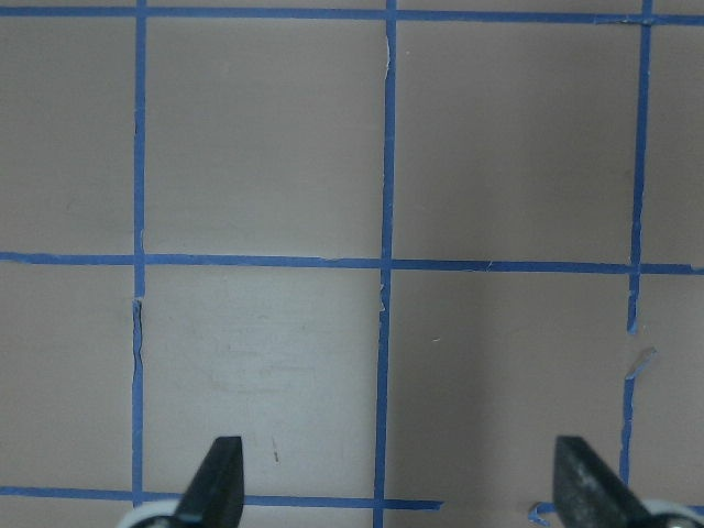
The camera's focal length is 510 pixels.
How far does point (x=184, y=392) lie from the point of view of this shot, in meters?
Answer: 0.505
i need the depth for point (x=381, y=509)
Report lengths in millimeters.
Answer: 507
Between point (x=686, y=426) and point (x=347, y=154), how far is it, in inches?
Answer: 16.8
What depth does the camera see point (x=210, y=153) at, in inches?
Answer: 19.5
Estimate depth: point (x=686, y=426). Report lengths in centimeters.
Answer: 50.0
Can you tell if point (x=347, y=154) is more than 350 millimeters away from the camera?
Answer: Yes
